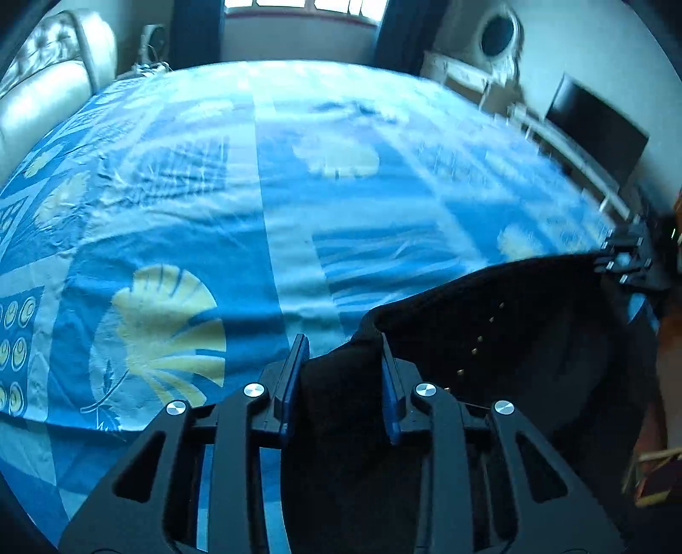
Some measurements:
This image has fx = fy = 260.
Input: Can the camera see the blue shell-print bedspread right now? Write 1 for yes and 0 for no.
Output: 1
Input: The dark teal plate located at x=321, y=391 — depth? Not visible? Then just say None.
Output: None
